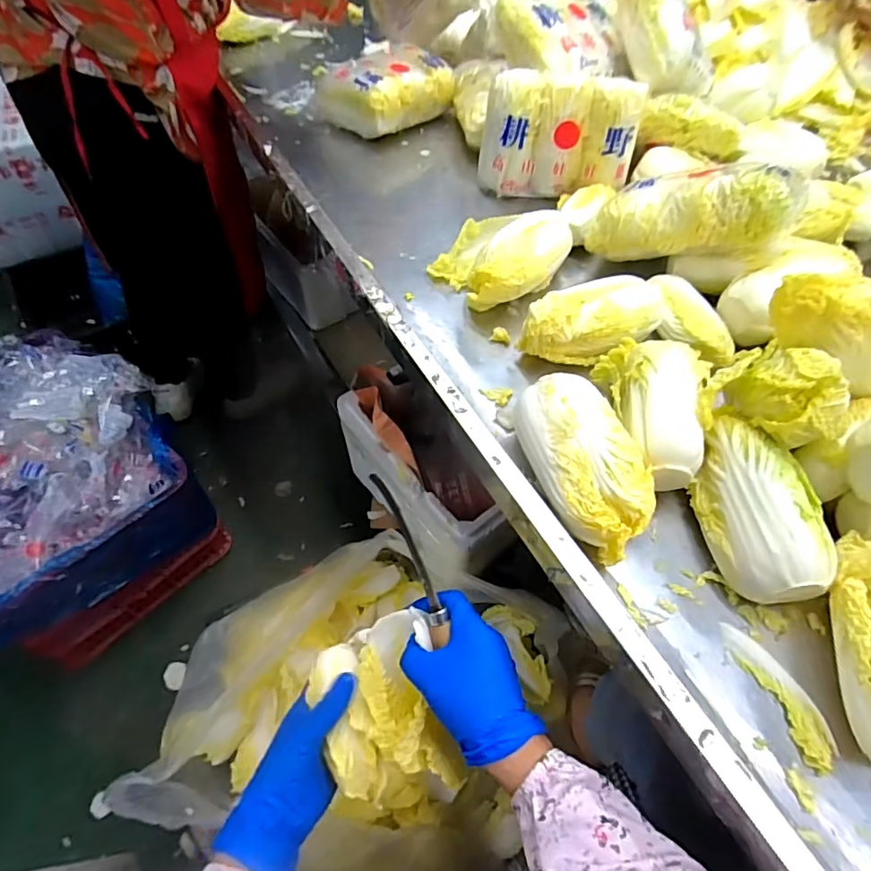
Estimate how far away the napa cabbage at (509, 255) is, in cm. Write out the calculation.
Opposite edges: (429, 275), (570, 225)
Physical size ≈ 16.7 cm
Apparent size = √((570 - 429)² + (275 - 225)²) = 150 px
Focal length ≈ 520 px
Depth = focal length · physical size / apparent size = 520 · 16.7 / 150 = 57.9 cm
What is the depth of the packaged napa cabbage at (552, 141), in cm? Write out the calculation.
Opposite edges: (483, 129), (640, 128)
Physical size ≈ 19.7 cm
Apparent size = √((640 - 483)² + (129 - 128)²) = 157 px
Depth = focal length · physical size / apparent size = 520 · 19.7 / 157 = 65.2 cm
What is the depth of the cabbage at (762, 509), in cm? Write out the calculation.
Opposite edges: (721, 415), (793, 602)
Physical size ≈ 15.1 cm
Apparent size = √((793 - 721)² + (602 - 415)²) = 200 px
Depth = focal length · physical size / apparent size = 520 · 15.1 / 200 = 39.3 cm
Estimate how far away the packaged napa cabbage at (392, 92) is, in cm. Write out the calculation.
Opposite edges: (316, 114), (450, 67)
Physical size ≈ 21.1 cm
Apparent size = √((450 - 316)² + (114 - 67)²) = 142 px
Depth = focal length · physical size / apparent size = 520 · 21.1 / 142 = 77.3 cm
